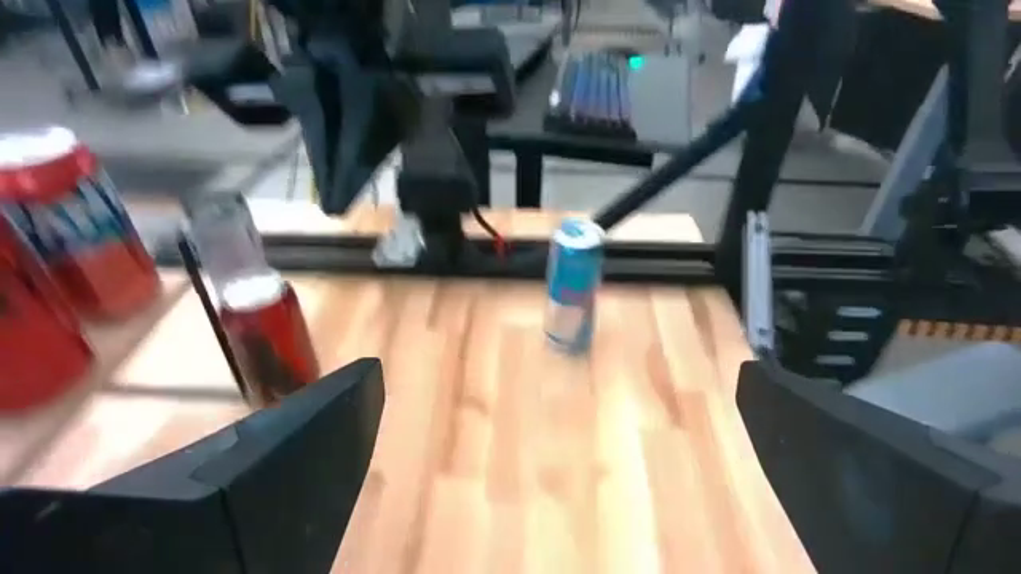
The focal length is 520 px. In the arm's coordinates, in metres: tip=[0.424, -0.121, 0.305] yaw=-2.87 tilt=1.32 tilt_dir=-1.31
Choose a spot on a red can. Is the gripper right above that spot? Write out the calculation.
Red can: at (260, 308)
Where the gripper would land: below the picture
Offset right in the picture ≈ -0.216 m
Offset up in the picture ≈ 0.266 m
Picture right, in the arm's axes = (cos(yaw), sin(yaw)) = (cos(-2.87), sin(-2.87)) = (-0.963, -0.268)
Picture up, in the arm's axes = (-sin(yaw), cos(yaw)) = (0.268, -0.963)
Move = offset right × picture right + offset up × picture up = -0.216 × (-0.963, -0.268) + 0.266 × (0.268, -0.963) = (0.279, -0.198) m
Goal = tip + move = (0.424, -0.121) + (0.279, -0.198) = (0.703, -0.319) m
Distance to move = √(0.279² + (-0.198)²) = 0.342 m
Lined up (within 0.02 m)? 0.342 ≥ 0.02, so no
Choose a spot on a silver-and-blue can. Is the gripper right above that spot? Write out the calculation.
Silver-and-blue can: at (571, 270)
Where the gripper would land: below the picture
Offset right in the picture ≈ 0.050 m
Offset up in the picture ≈ 0.339 m
Picture right, in the arm's axes = (cos(yaw), sin(yaw)) = (cos(-2.87), sin(-2.87)) = (-0.963, -0.268)
Picture up, in the arm's axes = (-sin(yaw), cos(yaw)) = (0.268, -0.963)
Move = offset right × picture right + offset up × picture up = 0.050 × (-0.963, -0.268) + 0.339 × (0.268, -0.963) = (0.043, -0.340) m
Goal = tip + move = (0.424, -0.121) + (0.043, -0.340) = (0.467, -0.461) m
Distance to move = √(0.043² + (-0.340)²) = 0.343 m
Lined up (within 0.02 m)? 0.343 ≥ 0.02, so no
